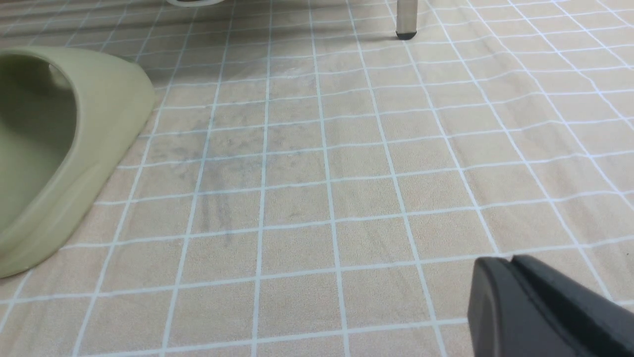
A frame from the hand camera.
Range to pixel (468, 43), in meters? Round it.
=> Maybe 0.46 m.
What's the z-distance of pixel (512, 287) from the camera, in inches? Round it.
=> It's 4 in away.
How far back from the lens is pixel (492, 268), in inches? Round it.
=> Its depth is about 4 in.
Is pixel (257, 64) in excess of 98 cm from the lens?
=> no
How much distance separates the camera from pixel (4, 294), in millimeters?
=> Around 276 mm.
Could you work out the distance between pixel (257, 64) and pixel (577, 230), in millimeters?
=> roughly 329 mm
